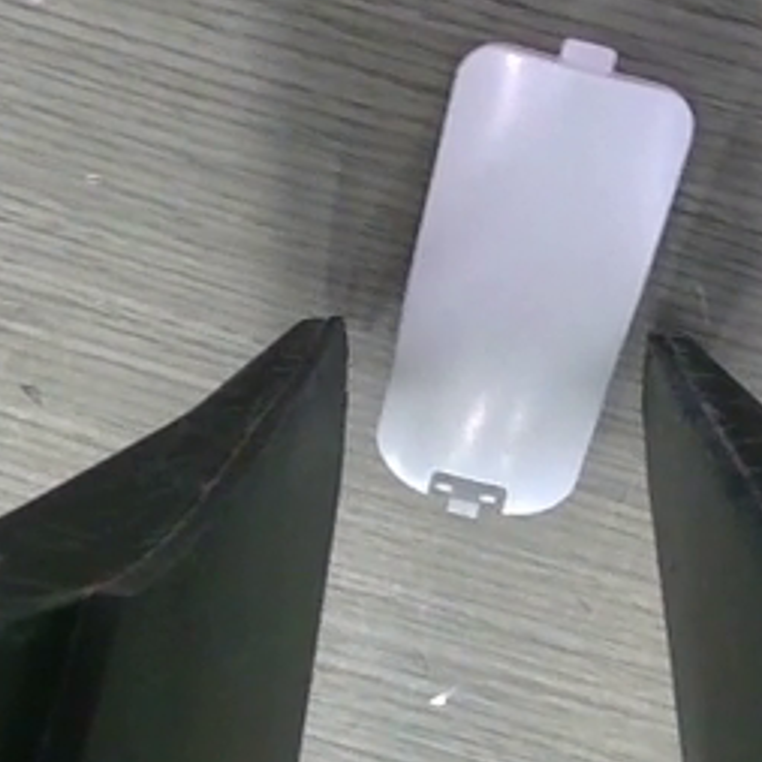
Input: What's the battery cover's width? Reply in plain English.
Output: I'd estimate 0.028m.
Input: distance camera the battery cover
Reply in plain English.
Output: Its depth is about 0.140m.
